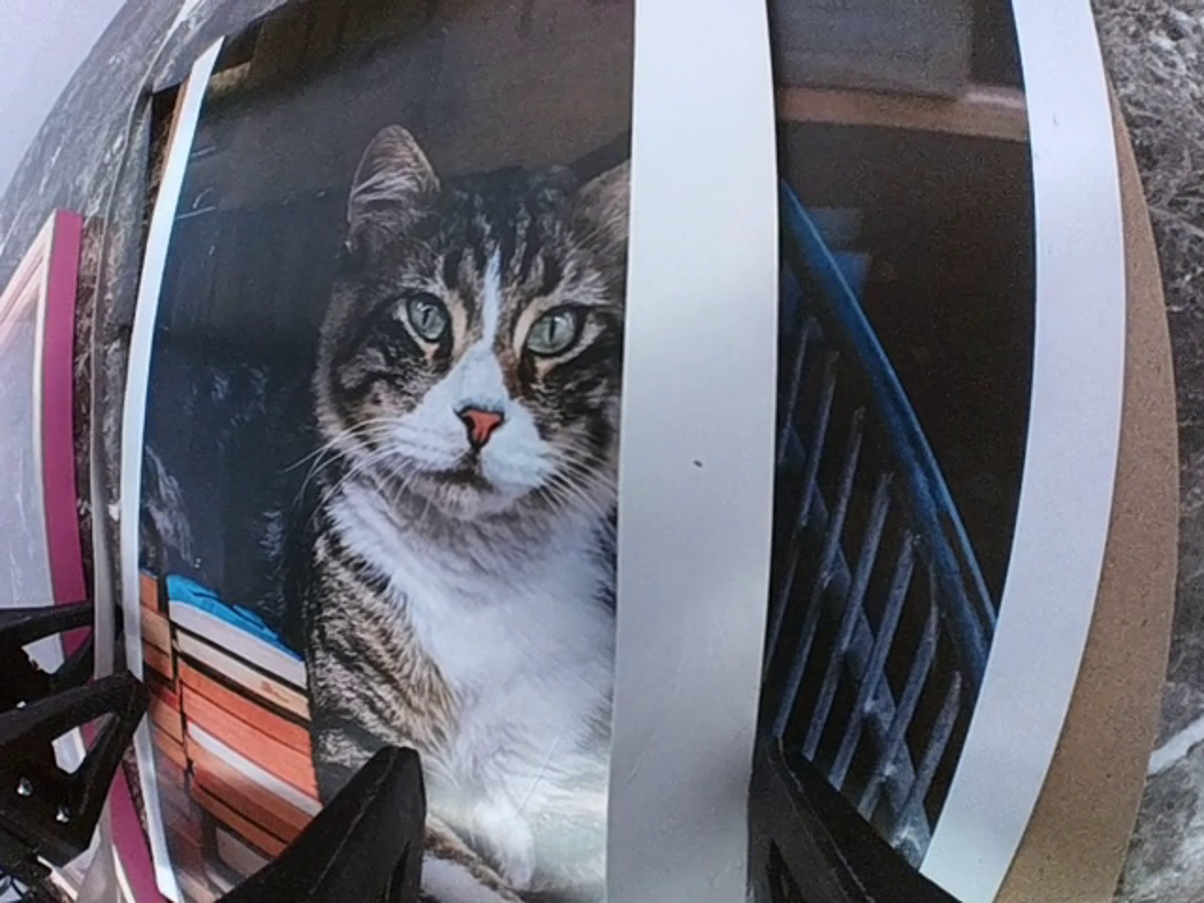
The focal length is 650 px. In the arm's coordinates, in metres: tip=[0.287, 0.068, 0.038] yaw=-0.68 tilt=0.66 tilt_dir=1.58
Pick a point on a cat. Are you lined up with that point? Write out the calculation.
Cat: pixel (458, 593)
Spot straight below the gripper: (643, 729)
Error right in the image: about -0.043 m
Error up in the image: about 0.023 m
Image right, in the arm's axes = (cos(yaw), sin(yaw)) = (cos(-0.68), sin(-0.68)) = (0.778, -0.629)
Image up, in the arm's axes = (-sin(yaw), cos(yaw)) = (0.629, 0.778)
Move = error right * image right + error up * image up = -0.043 * (0.778, -0.629) + 0.023 * (0.629, 0.778) = (-0.019, 0.045) m
Goal = tip + move = (0.287, 0.068) + (-0.019, 0.045) = (0.268, 0.113) m
Distance to move = sqrt((-0.019)^2 + 0.045^2) = 0.049 m
Lined up (within 0.02 m)? 0.049 >= 0.02, so no
